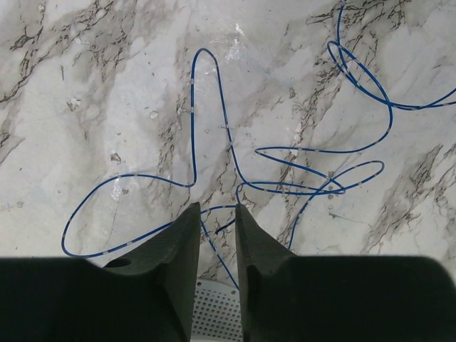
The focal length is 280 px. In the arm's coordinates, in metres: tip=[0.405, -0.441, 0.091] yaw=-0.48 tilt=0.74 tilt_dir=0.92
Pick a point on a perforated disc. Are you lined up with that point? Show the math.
Perforated disc: at (217, 306)
Where the gripper would land if lowered vertically: (208, 186)
Offset right in the image ≈ 0.007 m
Offset up in the image ≈ -0.104 m
Image right, in the arm's axes = (cos(yaw), sin(yaw)) = (cos(-0.48), sin(-0.48)) = (0.887, -0.462)
Image up, in the arm's axes = (-sin(yaw), cos(yaw)) = (0.462, 0.887)
Move = offset right × image right + offset up × image up = 0.007 × (0.887, -0.462) + (-0.104) × (0.462, 0.887) = (-0.042, -0.095) m
Target = tip + move = (0.405, -0.441) + (-0.042, -0.095) = (0.363, -0.536) m
Length of the move = √((-0.042)² + (-0.095)²) = 0.104 m
Lined up (within 0.02 m)? 0.104 ≥ 0.02, so no
